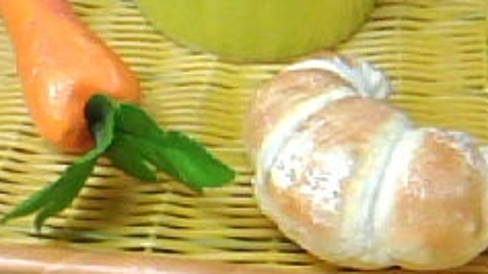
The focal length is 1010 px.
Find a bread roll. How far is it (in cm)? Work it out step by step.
Position in the image: (367, 188)
Opposite edges: (326, 261), (407, 118)
Size in the image = sqrt((407 - 326)^2 + (261 - 118)^2) = 164 px
Physical size ≈ 5.2 cm
Depth = focal length * physical size / size in the image = 1010 * 5.2 / 164 = 32.0 cm
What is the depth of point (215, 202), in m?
0.36
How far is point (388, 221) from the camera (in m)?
0.31
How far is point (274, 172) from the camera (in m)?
0.32
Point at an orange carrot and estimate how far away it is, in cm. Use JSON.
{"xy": [66, 62], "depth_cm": 35.8}
